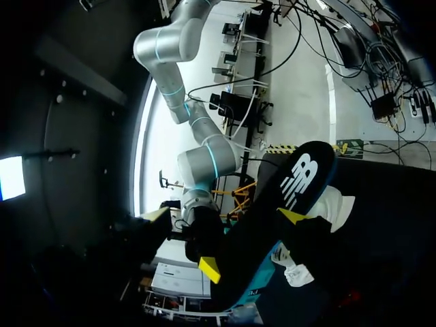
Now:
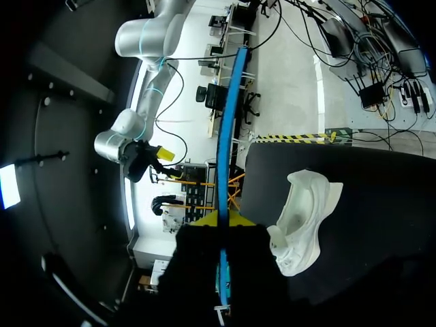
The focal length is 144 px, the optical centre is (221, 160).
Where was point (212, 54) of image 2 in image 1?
[225, 61]
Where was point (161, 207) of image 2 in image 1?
[169, 211]
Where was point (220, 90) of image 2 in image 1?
[233, 98]
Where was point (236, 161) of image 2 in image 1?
[247, 170]
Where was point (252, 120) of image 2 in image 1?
[264, 129]
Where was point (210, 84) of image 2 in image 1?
[223, 92]
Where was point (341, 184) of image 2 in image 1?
[353, 197]
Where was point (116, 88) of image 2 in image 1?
[130, 91]
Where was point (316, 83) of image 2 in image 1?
[328, 93]
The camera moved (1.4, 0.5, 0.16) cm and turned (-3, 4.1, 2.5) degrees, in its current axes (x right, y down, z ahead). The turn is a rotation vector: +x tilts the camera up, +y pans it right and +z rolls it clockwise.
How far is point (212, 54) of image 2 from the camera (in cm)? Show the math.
In image 1: (225, 61)
Lens distortion: too large to triangulate
Depth ~ 252.7 cm
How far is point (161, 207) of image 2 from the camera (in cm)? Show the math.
In image 1: (169, 211)
Lens distortion: too large to triangulate
Depth ~ 256.7 cm
